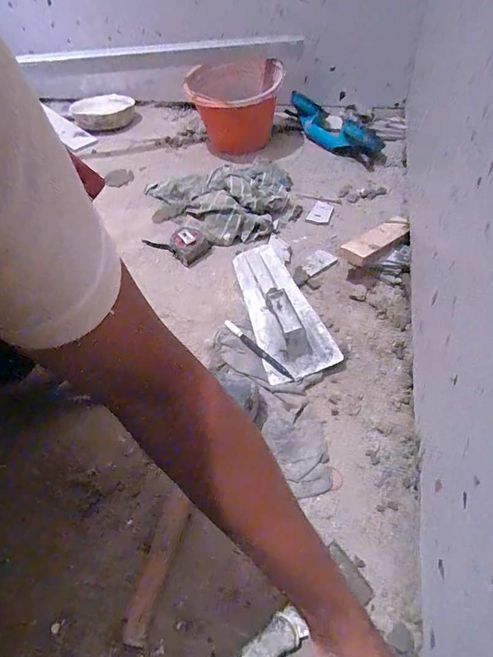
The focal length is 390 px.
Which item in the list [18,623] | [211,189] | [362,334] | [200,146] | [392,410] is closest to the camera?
[18,623]

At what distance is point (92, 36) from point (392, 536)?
140.0cm

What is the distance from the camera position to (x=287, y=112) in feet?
3.550

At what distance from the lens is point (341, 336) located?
2.029ft

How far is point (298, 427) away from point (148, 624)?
271 millimetres

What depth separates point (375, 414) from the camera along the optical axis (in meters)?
0.532

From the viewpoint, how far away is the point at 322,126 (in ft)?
3.230

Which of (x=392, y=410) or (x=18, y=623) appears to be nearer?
(x=18, y=623)

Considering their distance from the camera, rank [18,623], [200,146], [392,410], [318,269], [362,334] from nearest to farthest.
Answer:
[18,623], [392,410], [362,334], [318,269], [200,146]

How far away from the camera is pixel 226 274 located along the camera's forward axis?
28.72 inches

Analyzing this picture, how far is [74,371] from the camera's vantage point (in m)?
0.270

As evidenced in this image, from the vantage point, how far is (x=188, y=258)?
762 millimetres

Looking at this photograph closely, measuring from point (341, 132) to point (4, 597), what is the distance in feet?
3.504

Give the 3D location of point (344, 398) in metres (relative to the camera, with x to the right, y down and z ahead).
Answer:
(0.138, 0.098, 0.548)

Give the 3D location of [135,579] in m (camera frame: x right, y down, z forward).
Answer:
(-0.125, 0.282, 0.439)

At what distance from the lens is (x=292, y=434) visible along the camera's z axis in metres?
0.512

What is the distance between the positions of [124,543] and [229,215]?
1.915 feet

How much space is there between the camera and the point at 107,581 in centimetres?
43.7

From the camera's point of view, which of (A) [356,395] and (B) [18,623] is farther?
(A) [356,395]

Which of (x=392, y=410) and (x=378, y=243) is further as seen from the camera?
(x=378, y=243)

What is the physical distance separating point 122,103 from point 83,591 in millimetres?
1260

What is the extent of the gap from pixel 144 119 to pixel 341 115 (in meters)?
0.600

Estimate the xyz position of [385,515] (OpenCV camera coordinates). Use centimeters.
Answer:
(16.2, 21.8, 45.6)
